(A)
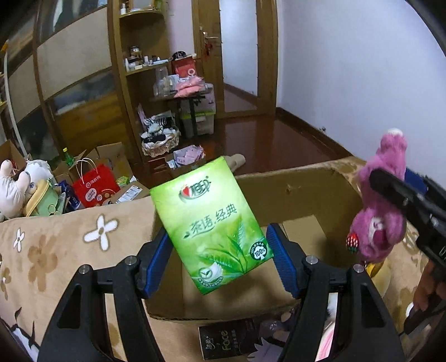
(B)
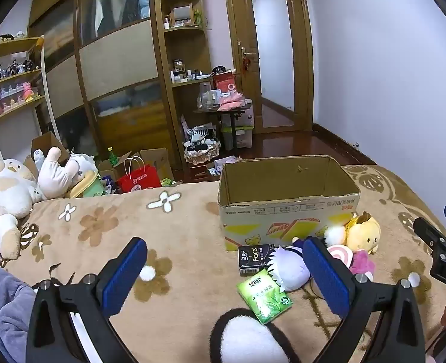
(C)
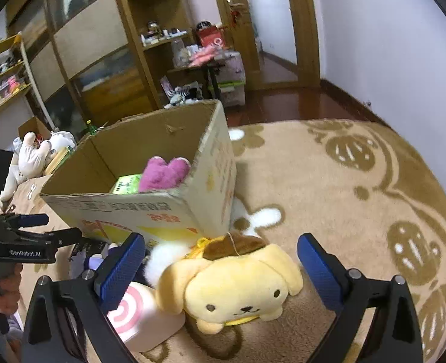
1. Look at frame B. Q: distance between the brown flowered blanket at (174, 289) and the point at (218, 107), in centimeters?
110.9 centimetres.
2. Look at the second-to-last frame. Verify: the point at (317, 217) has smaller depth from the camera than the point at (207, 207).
Yes.
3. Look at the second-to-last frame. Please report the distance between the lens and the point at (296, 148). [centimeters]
171.6 centimetres.
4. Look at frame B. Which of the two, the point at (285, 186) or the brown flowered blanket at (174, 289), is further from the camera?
The point at (285, 186).
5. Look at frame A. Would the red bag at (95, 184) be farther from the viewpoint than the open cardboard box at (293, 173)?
Yes.
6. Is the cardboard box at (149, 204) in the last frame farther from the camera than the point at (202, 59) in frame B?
No.
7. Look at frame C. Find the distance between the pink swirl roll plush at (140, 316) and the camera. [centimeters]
10.3 centimetres.
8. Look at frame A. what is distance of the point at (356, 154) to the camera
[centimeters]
102.7 centimetres.
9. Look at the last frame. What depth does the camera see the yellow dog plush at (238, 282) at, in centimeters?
11.0 centimetres.
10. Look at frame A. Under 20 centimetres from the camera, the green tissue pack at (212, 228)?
Yes.
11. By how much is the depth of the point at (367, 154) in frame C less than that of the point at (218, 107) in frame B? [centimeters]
91.9 centimetres.
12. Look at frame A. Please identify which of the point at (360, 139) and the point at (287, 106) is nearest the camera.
The point at (360, 139).
